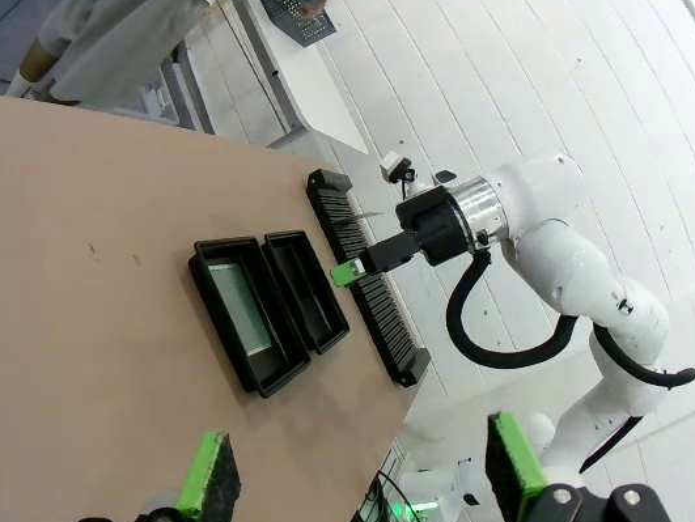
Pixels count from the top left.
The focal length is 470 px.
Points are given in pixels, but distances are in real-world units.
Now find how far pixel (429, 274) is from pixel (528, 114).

0.85 m

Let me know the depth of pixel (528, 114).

1.92 m

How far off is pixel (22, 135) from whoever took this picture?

0.36 m

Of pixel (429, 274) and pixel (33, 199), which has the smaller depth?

pixel (33, 199)

